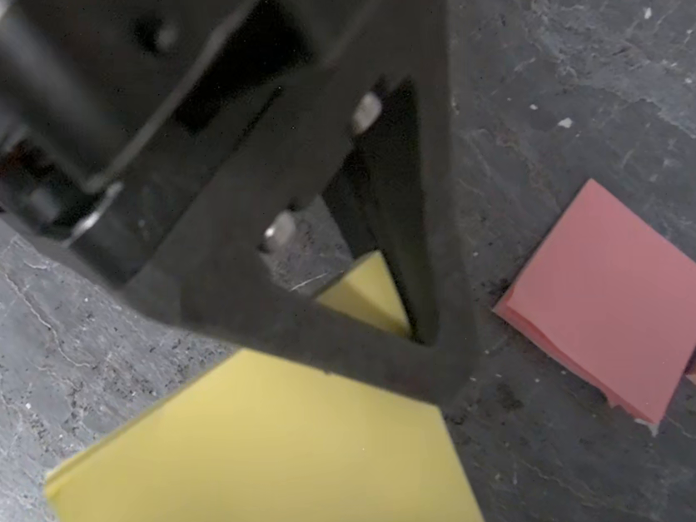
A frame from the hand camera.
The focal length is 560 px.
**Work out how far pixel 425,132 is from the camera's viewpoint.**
About 4.0 in

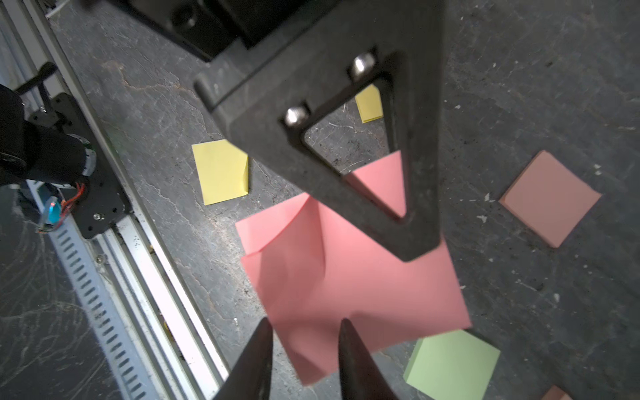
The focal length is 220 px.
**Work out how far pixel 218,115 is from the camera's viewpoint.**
About 2.4 in

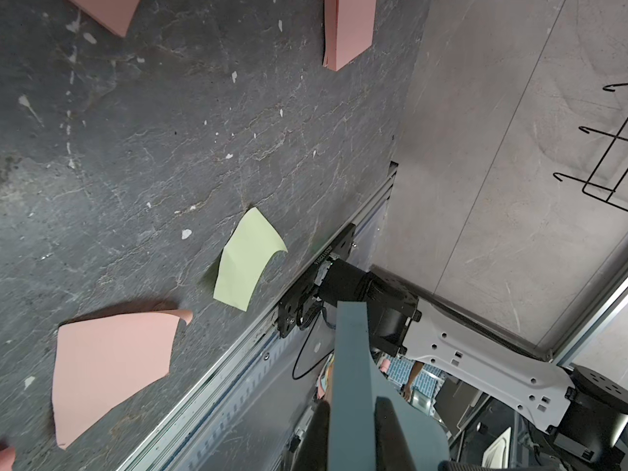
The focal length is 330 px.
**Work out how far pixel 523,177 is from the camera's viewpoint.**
About 22.0 in

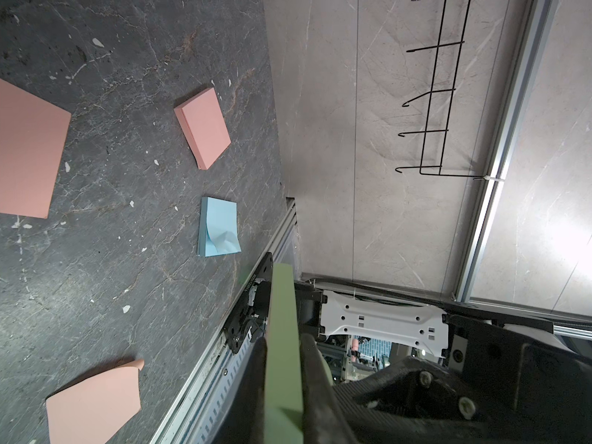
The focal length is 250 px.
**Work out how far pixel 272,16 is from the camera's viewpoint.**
About 20.9 in

